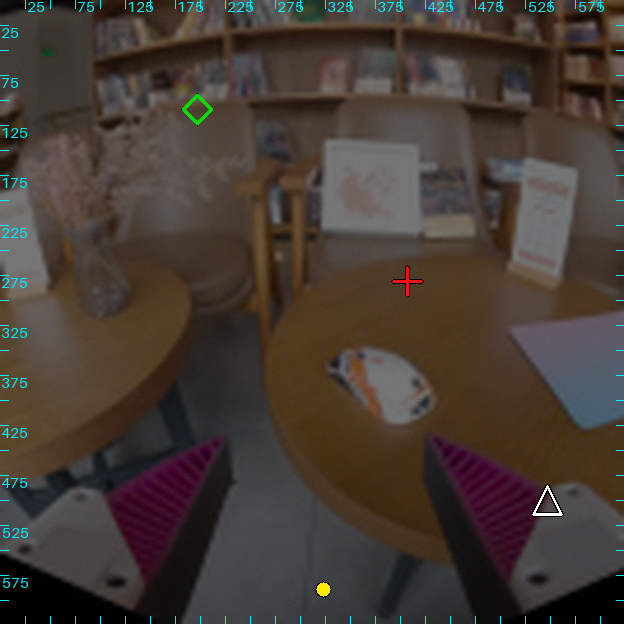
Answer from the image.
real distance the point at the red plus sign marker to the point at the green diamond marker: 96.6 cm.
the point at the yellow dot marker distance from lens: 69.4 cm.
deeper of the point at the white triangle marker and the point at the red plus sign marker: The point at the red plus sign marker.
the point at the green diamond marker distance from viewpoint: 118.8 cm.
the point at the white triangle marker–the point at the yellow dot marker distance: 79.6 cm.
